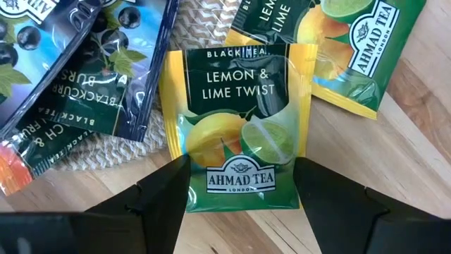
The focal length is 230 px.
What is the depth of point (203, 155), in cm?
9.8
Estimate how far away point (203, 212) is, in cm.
10.0
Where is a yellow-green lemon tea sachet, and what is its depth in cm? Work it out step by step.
Pixel: (235, 89)
Opposite edges: (237, 46), (243, 208)
Apparent size = √((243 − 237)² + (208 − 46)²) = 162 px
Real size ≈ 6.8 cm
Depth = focal length × real size ÷ apparent size = 230 × 6.8 ÷ 162 = 9.7 cm
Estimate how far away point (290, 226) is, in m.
0.099
